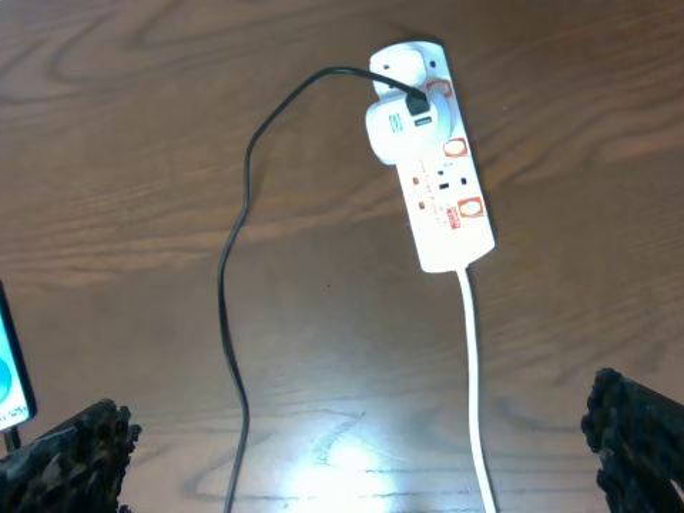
(1) Is the surface at (232, 32) less than 30 cm away from where the picture was taken? True or false?
Solution: False.
(2) How far away from the viewer does the surface at (583, 86) sit? Give it in centimetres.
Solution: Approximately 40.7 cm.
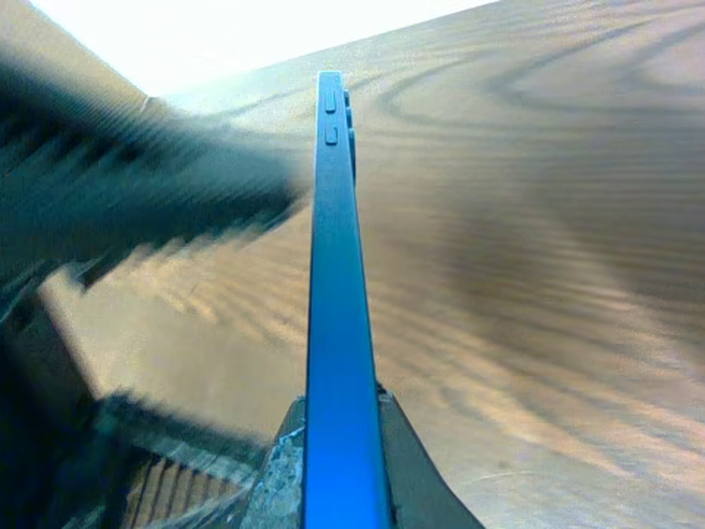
(3) Is the surface at (319, 63) less than 97 cm away from where the picture was taken? True or false?
Solution: True.
(4) How far away from the viewer does the surface at (96, 479) sit? Give it in centimetres.
Solution: Approximately 13.4 cm.
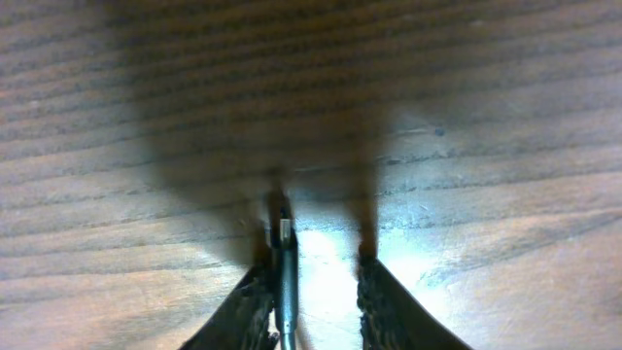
(5) Is the surface at (91, 144) less than 3.4 cm away from where the picture was taken? True or false?
Solution: False.
(6) How far away from the viewer does the surface at (609, 168) sit? Give it in centimetres.
Solution: Approximately 7.5 cm.
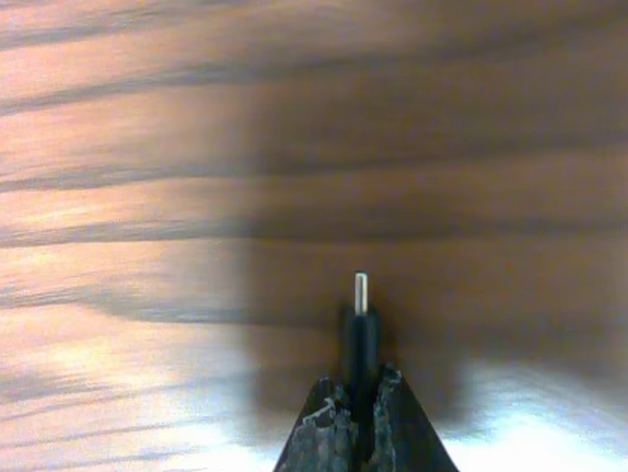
(7) Is the surface at (54, 267) less than 20 cm away from where the picture was taken? True or false?
Solution: True.
(8) How far away from the viewer does the surface at (485, 225) sit? Give it in centimetres.
Solution: Approximately 8.9 cm.
